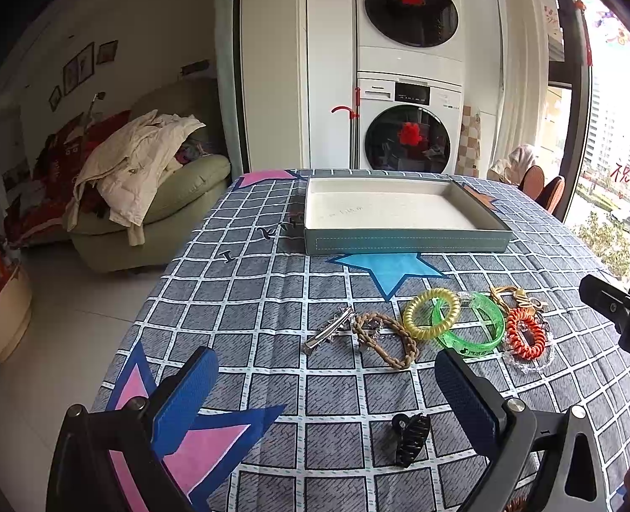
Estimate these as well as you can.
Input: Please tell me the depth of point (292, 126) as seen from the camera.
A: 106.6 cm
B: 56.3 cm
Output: A: 106.6 cm
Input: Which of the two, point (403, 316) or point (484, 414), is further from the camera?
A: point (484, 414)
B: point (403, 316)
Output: B: point (403, 316)
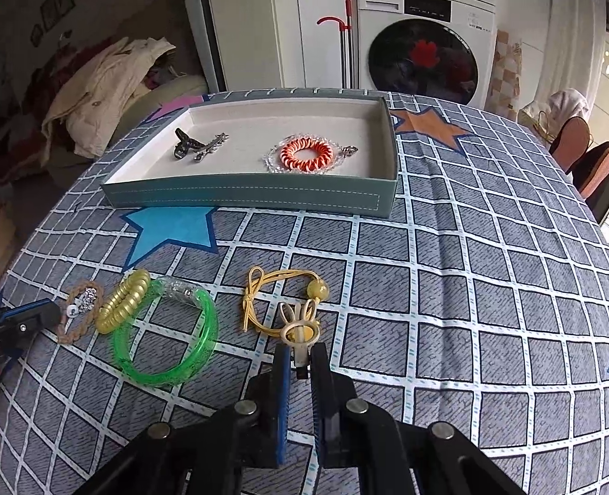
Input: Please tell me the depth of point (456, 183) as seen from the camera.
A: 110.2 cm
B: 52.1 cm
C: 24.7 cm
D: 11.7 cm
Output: C: 24.7 cm
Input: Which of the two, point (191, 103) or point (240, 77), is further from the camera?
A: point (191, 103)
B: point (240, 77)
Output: B: point (240, 77)
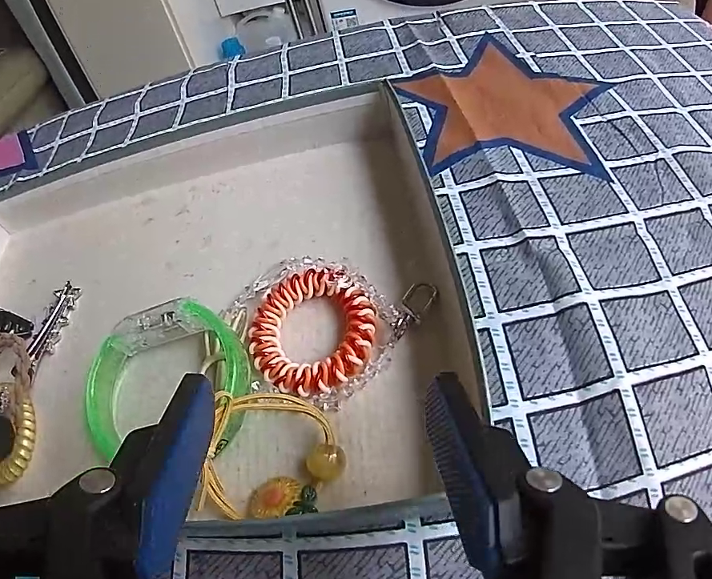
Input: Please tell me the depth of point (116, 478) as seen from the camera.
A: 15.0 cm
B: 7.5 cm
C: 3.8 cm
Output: B: 7.5 cm
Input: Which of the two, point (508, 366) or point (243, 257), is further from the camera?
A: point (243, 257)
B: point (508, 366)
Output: A: point (243, 257)
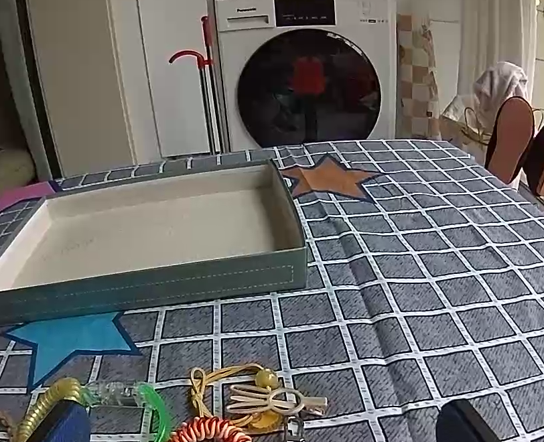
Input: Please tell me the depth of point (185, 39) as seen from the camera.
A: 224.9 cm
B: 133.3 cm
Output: B: 133.3 cm
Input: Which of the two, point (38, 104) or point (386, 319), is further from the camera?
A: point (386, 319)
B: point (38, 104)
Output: B: point (38, 104)
